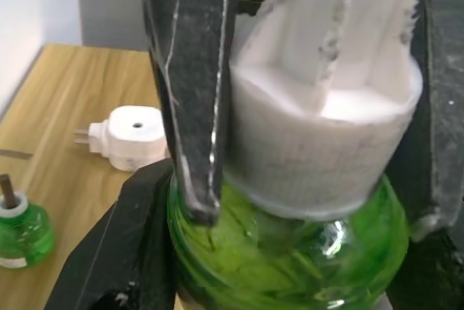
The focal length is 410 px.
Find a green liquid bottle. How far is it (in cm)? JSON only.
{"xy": [275, 288], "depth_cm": 6.2}
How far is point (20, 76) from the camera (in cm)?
49.3
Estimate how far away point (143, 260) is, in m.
0.061
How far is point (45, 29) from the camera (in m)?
0.579
